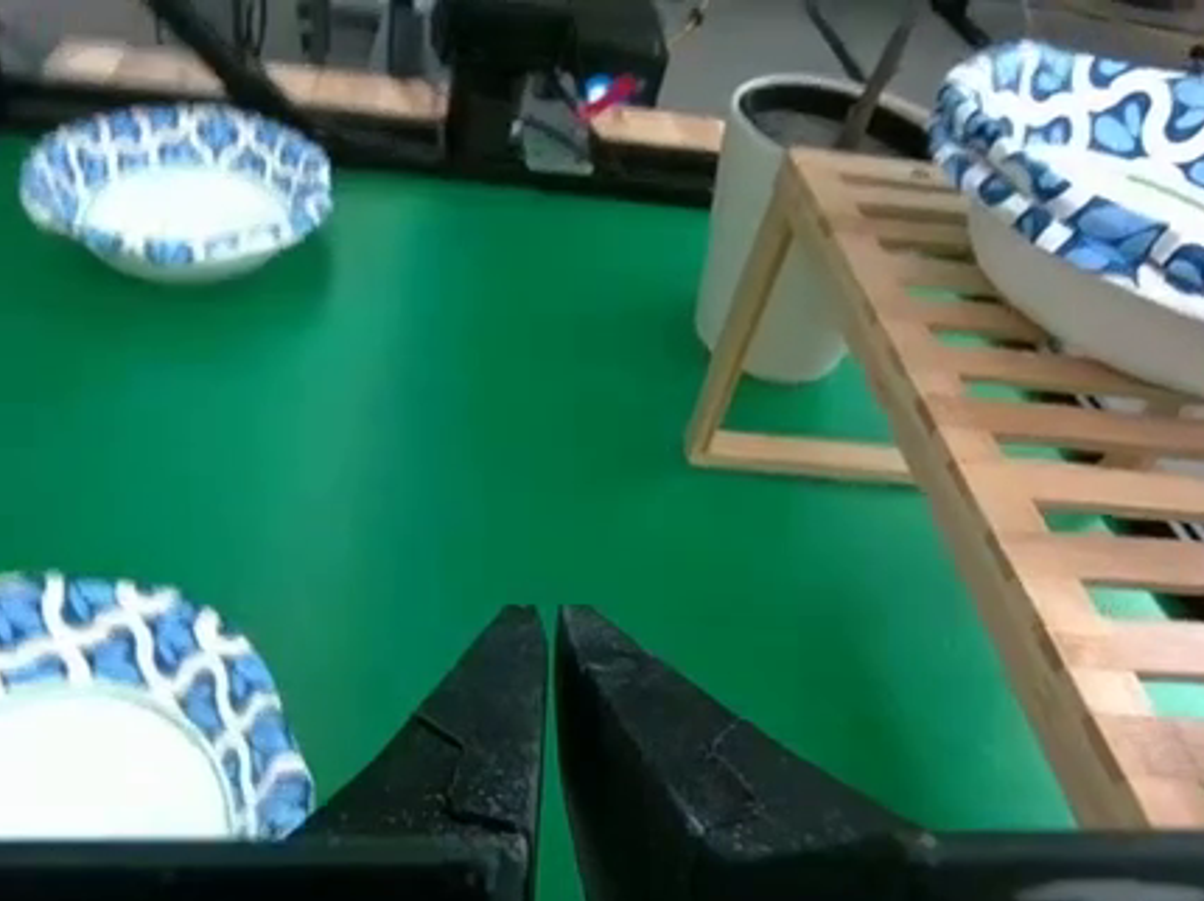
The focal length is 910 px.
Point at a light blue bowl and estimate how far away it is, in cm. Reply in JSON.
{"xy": [183, 186], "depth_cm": 61.5}
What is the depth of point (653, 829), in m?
0.066
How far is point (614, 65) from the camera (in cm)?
66.5
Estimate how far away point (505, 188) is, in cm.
68.3
